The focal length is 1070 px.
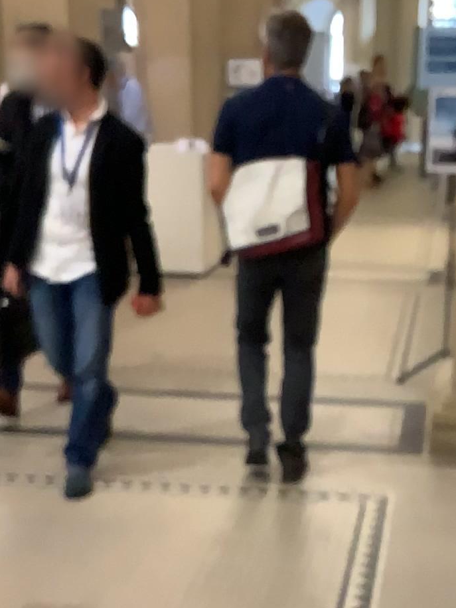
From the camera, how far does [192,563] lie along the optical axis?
3.56m

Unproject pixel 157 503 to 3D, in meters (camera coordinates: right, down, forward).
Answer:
(-0.27, 0.76, 4.09)

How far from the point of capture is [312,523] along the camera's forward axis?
3.88 metres

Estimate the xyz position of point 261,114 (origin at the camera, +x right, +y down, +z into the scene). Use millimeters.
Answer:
(128, -684, 4005)

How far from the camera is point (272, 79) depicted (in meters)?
4.11

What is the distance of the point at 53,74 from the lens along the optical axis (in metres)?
4.16

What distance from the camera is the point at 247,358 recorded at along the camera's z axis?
4343 mm

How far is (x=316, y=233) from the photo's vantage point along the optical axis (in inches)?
164

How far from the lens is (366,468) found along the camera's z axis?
4.45 meters

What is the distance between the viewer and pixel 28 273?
4.50 metres

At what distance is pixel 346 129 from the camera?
416 centimetres
